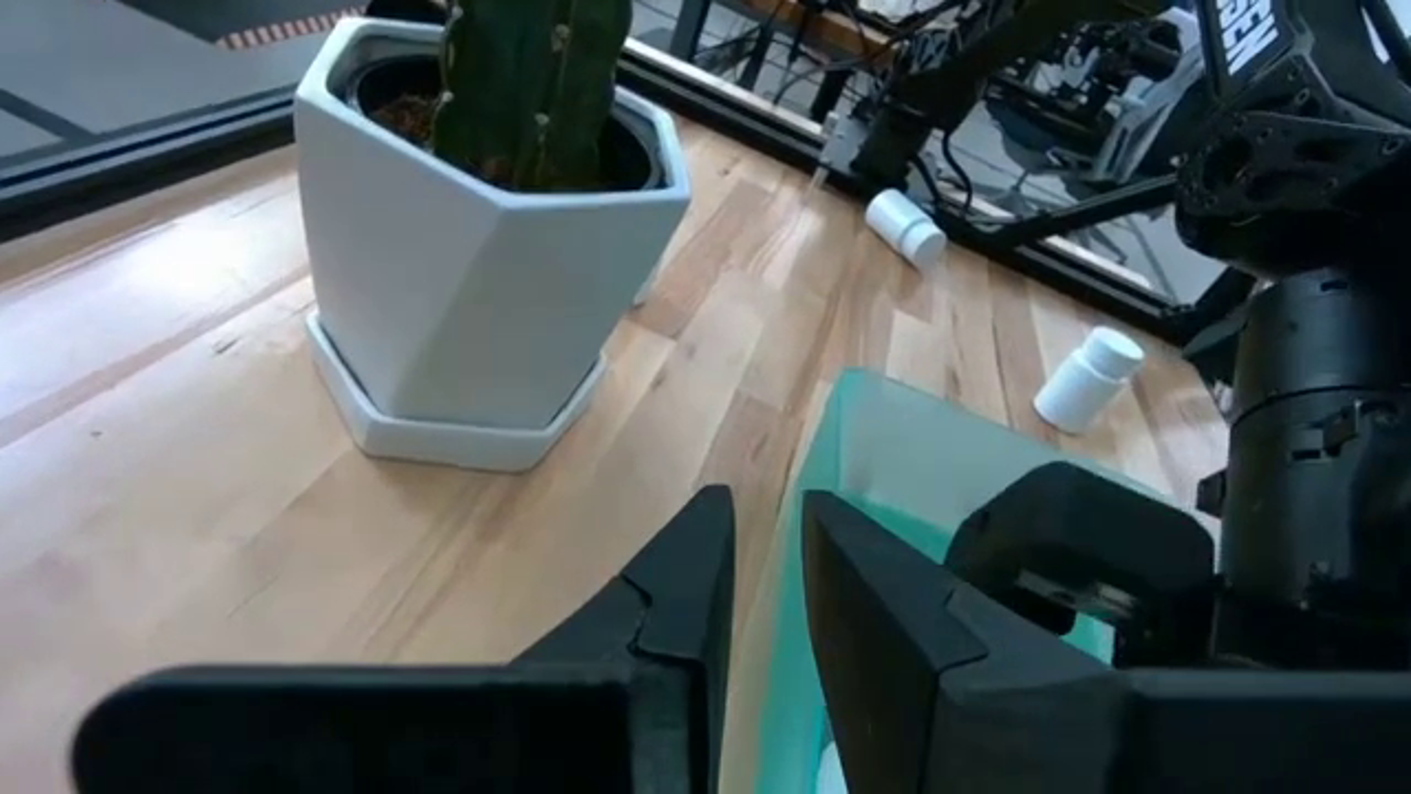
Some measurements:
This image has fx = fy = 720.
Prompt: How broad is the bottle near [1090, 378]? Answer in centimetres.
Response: 4.1 centimetres.

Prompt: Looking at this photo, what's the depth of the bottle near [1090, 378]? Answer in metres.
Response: 0.477 metres.

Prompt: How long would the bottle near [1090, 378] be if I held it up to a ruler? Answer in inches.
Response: 3.0 inches.

